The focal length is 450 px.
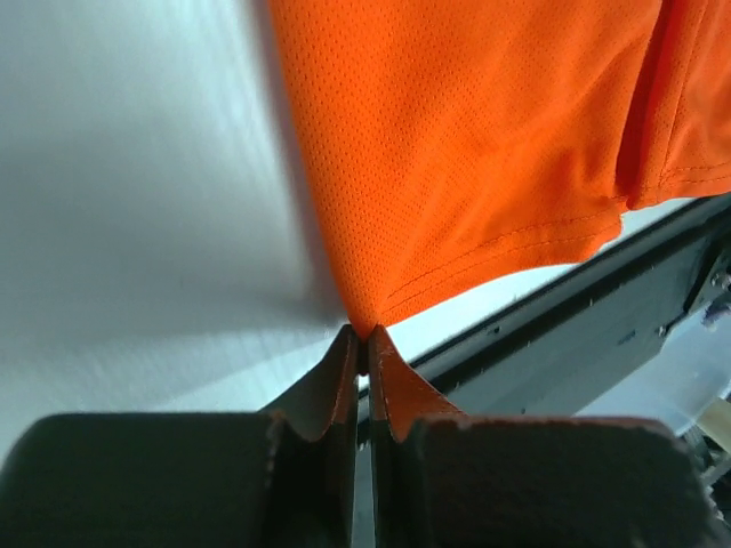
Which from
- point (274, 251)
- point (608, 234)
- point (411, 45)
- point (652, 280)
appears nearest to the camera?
point (411, 45)

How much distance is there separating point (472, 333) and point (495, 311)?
0.048 ft

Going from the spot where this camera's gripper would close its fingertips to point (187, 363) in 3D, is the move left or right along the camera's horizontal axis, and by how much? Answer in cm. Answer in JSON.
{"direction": "left", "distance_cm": 5.0}

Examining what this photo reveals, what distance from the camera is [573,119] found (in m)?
0.141

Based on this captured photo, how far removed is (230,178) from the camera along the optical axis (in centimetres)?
10.2

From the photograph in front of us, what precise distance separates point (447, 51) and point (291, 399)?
8.2 centimetres

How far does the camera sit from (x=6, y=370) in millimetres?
101

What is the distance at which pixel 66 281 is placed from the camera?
0.316 feet

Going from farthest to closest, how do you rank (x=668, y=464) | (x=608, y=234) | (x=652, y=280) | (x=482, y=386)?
(x=652, y=280) → (x=482, y=386) → (x=608, y=234) → (x=668, y=464)

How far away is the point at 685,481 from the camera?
0.102 feet

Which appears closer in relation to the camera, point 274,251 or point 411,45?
point 411,45

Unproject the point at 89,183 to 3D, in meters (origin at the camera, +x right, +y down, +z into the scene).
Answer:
(-0.055, -0.019, 0.088)

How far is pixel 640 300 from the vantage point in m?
0.283

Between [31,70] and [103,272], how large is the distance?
0.042m

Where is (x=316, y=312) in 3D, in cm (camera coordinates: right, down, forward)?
(-1.6, 1.0, 14.2)

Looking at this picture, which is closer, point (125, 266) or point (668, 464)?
point (668, 464)

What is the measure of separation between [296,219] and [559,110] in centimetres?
8.3

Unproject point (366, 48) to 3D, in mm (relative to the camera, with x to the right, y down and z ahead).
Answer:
(0, -47, 89)

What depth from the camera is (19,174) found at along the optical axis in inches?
3.19

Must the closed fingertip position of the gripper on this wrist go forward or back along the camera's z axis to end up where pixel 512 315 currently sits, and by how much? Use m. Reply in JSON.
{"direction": "forward", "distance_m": 0.066}

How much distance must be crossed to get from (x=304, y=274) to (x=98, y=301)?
0.171 feet

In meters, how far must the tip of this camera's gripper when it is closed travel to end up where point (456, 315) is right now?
0.053

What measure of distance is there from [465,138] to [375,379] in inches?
2.60

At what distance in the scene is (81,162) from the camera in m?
0.085

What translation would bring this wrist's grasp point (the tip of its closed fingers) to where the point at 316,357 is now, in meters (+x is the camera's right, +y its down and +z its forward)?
(-0.016, 0.009, 0.005)

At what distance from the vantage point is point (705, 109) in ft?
0.610

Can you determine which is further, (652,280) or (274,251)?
(652,280)
